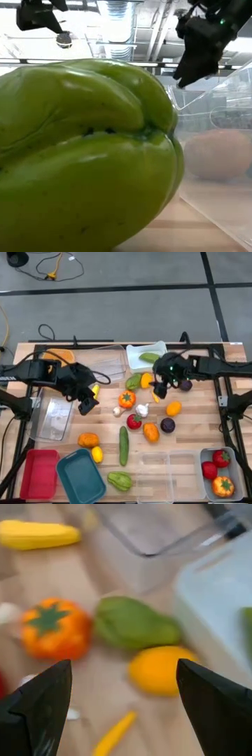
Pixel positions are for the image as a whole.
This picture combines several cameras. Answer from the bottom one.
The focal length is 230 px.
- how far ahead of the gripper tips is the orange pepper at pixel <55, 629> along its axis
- 130 mm.
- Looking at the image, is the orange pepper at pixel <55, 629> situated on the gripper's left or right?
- Left.
